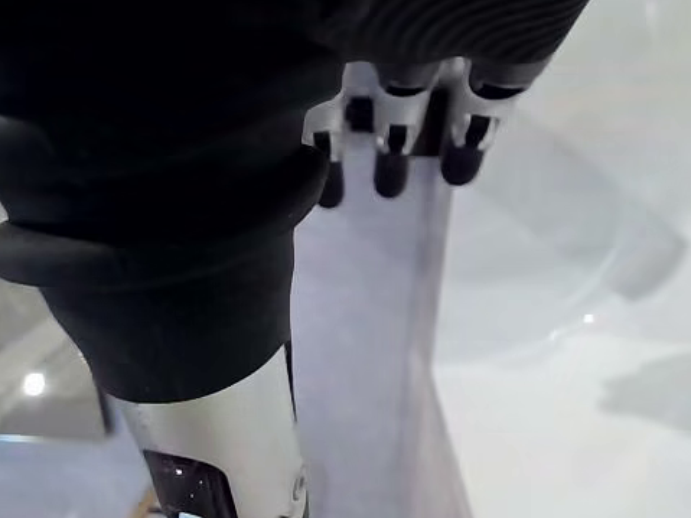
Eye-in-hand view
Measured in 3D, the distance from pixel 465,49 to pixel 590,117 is 16.2 centimeters.
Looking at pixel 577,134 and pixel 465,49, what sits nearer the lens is pixel 465,49.
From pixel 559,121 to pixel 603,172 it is 3.3 centimeters.
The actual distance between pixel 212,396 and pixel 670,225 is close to 22.7 centimeters.
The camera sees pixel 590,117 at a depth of 20.4 centimeters.
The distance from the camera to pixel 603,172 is 21.0 centimeters.
